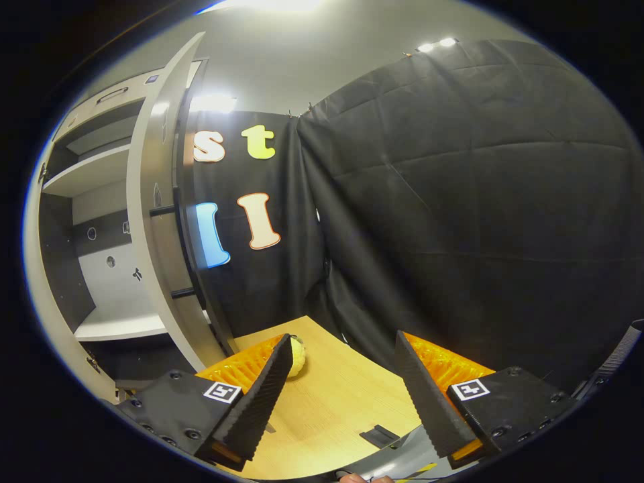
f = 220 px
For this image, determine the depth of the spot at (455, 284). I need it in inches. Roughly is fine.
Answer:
24
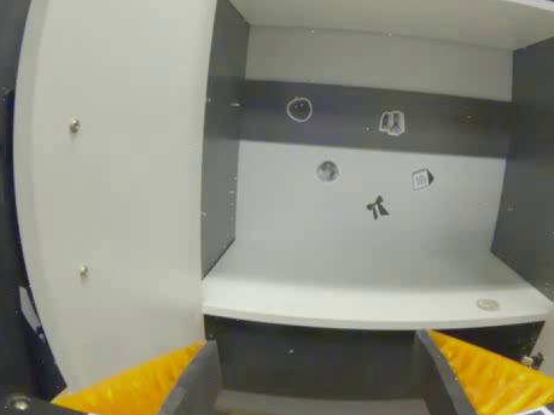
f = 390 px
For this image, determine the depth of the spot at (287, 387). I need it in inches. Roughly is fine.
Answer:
23
